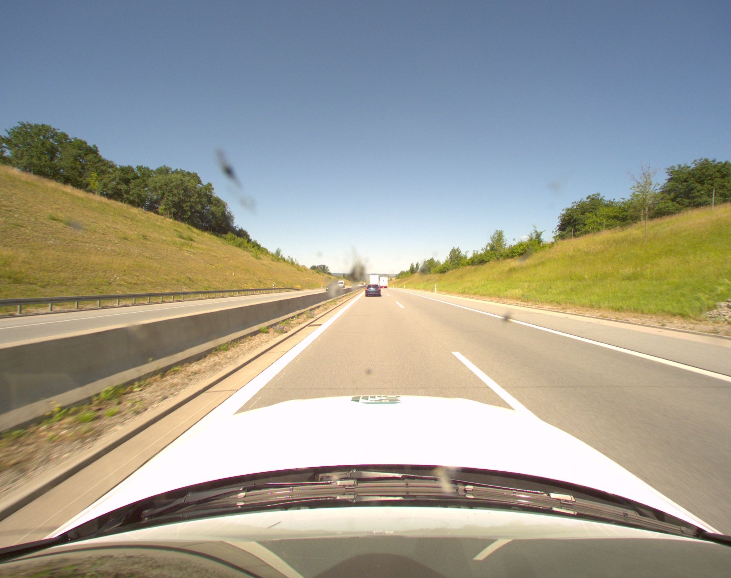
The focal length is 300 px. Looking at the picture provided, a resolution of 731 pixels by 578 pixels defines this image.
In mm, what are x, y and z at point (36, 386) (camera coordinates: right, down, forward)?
(-3505, 1019, 3321)

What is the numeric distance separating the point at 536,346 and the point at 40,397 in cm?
830

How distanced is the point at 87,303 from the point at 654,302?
3017cm

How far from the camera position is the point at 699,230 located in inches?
656

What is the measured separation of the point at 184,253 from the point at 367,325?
4774 cm

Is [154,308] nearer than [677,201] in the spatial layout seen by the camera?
Yes

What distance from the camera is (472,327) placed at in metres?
10.1

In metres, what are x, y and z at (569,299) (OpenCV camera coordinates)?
(11.67, 0.58, 16.93)

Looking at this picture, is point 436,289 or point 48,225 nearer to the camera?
point 48,225

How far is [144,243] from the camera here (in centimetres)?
4051

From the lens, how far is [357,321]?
12153 mm

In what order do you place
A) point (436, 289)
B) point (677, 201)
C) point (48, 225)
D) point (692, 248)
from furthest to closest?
point (436, 289)
point (677, 201)
point (48, 225)
point (692, 248)

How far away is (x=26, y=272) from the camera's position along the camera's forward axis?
19.4 metres

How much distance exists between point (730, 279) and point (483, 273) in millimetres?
32099

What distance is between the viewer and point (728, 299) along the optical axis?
401 inches

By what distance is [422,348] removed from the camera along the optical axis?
7.04 meters

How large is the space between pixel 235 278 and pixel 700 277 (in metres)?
50.4

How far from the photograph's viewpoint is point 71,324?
11.3 meters

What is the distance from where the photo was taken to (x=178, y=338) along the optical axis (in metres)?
5.63

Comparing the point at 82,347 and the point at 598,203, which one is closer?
the point at 82,347

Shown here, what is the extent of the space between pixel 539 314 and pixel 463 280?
1301 inches

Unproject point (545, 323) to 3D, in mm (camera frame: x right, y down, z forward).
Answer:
(6526, 1218, 10773)

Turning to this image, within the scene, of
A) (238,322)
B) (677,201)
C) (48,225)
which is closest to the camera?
(238,322)
